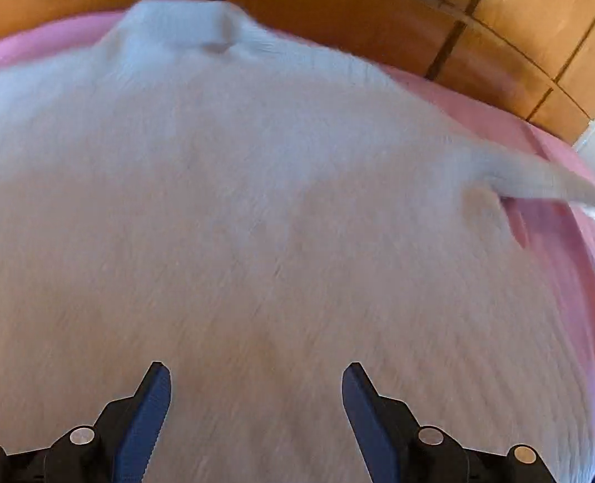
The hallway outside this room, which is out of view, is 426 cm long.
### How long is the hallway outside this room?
The hallway is 426 cm long.

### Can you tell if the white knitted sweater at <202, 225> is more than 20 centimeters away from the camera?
no

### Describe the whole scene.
A pale, knit-looking piece of clothing is spread out over a pink surface and fills most of the view. Orange-brown panels or tiles with dark lines show along the top. Two dark gripper fingers reach in from the bottom edge, and the picture is a little blurry.

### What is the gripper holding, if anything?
Nothing between its fingers

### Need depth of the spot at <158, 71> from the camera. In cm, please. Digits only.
19.9

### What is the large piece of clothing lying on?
It is lying on a pink surface that looks like cloth.

